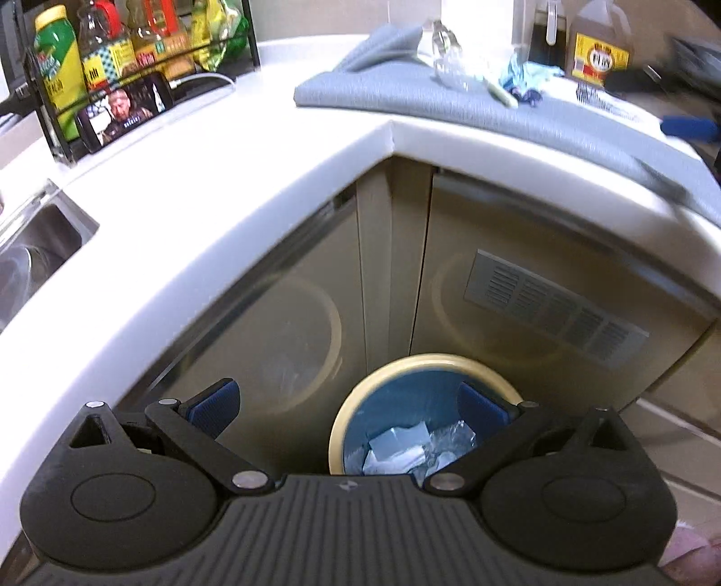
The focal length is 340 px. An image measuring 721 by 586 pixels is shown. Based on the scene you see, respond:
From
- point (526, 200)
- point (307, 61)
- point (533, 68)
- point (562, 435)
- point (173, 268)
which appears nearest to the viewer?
point (562, 435)

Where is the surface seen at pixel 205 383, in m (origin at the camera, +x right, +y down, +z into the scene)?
(-0.107, 0.060, 0.227)

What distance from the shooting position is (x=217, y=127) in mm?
307

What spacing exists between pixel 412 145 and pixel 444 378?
0.342 m

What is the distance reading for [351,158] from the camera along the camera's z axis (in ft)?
0.824

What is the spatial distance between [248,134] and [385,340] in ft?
1.324

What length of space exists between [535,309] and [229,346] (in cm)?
32.5

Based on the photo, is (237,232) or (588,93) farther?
(588,93)

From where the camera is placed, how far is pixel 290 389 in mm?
350

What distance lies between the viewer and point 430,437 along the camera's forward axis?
0.574 m

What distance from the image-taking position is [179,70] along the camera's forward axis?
0.413 meters

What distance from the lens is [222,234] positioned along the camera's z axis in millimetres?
178

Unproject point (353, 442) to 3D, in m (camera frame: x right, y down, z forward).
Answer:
(0.003, 0.222, 0.502)

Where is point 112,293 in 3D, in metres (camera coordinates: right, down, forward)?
(-0.131, -0.005, 0.152)

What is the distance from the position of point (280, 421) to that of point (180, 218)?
251 millimetres

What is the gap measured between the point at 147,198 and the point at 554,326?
1.421ft

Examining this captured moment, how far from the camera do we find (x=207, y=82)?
450 millimetres

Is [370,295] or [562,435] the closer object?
[562,435]

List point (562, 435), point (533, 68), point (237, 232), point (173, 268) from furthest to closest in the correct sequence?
point (533, 68), point (237, 232), point (173, 268), point (562, 435)

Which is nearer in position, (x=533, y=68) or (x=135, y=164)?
(x=135, y=164)

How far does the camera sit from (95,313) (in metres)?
0.144

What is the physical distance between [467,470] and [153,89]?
0.591 meters

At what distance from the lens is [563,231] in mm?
271
